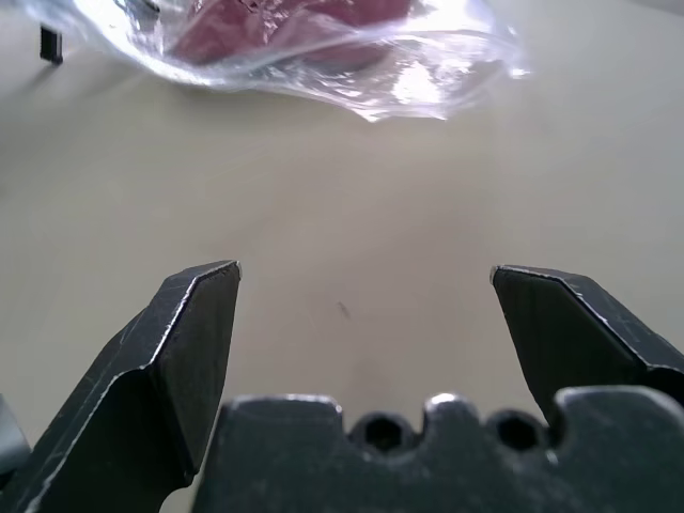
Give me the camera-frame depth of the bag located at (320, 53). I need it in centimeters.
25.1

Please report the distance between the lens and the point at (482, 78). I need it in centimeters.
23.7

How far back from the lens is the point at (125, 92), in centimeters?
29.9

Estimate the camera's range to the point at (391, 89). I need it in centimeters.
24.5

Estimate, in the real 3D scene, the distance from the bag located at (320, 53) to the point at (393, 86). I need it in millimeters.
49

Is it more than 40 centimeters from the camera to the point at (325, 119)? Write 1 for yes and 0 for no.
0

